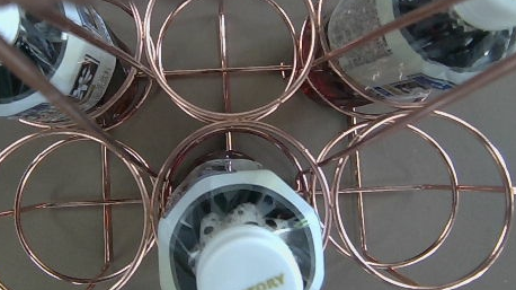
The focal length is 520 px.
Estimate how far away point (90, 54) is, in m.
0.216
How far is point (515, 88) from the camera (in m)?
0.375
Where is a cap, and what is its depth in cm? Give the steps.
Pixel: (250, 286)
Edge pixels: (196, 283), (302, 283)
Size in pixels = 302 - 196 = 106 px
Physical size ≈ 3.0 cm
Distance = focal length · physical size / size in pixels = 520 · 3.0 / 106 = 14.7 cm
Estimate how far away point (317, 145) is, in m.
0.370
